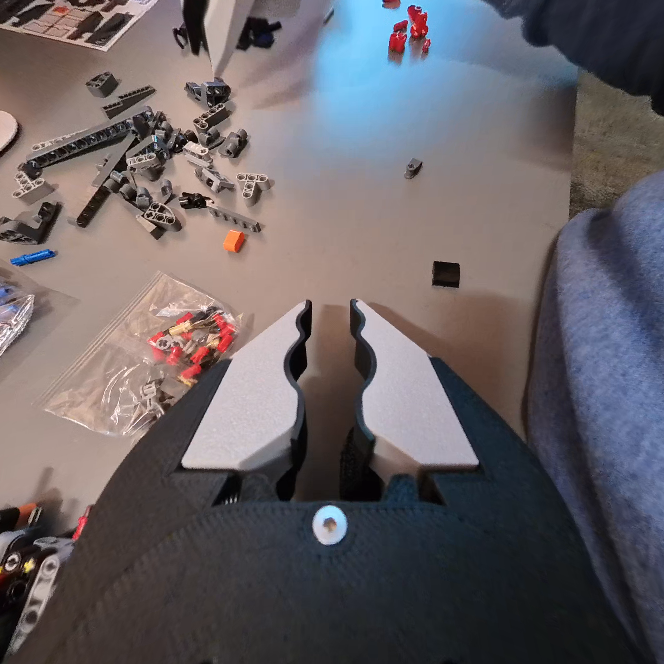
1. How far apart, point to point, are the lone grey connector at 413,168 and the small black brick at 445,274?
89 millimetres.
2. Going by depth from the camera, is the spot at 243,412 the nearer one relative to the orange brick at 233,240?
Yes.
3. Is the grey table at 359,180 in front of the spot at 349,481, as seen from the camera?
No.
4. Depth estimate for the spot at 239,136, please.
219 millimetres.
5. Which would the camera see as farther away: the lone grey connector at 413,168 or the small black brick at 445,274?
The lone grey connector.
6. How far does the spot at 452,419 lie from the point of view of this shot?
73 millimetres.
